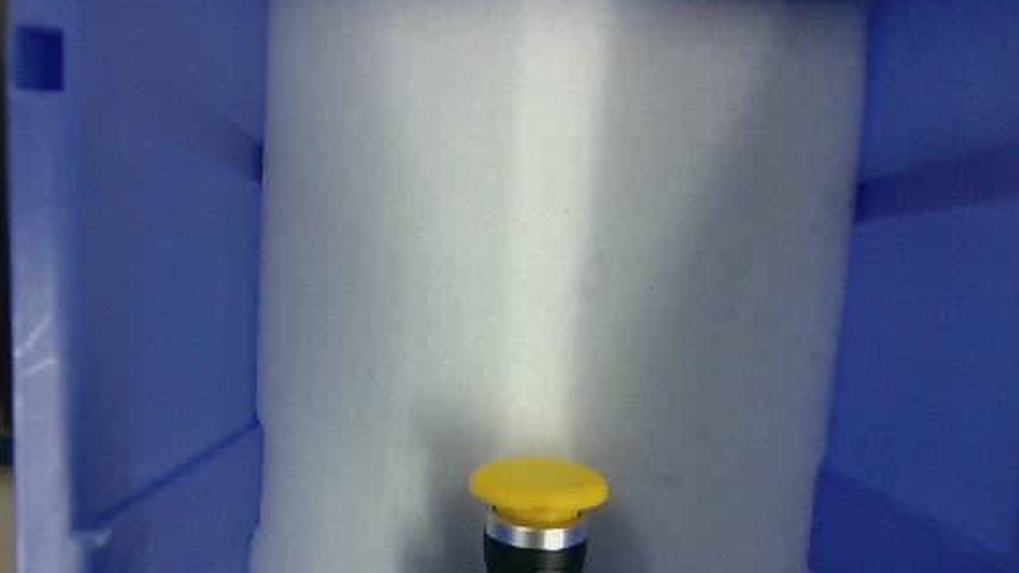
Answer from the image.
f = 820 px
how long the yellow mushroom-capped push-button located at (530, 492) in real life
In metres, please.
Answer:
Best guess, 0.038m.
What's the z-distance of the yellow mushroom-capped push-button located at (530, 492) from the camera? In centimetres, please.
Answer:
It's about 22.5cm away.
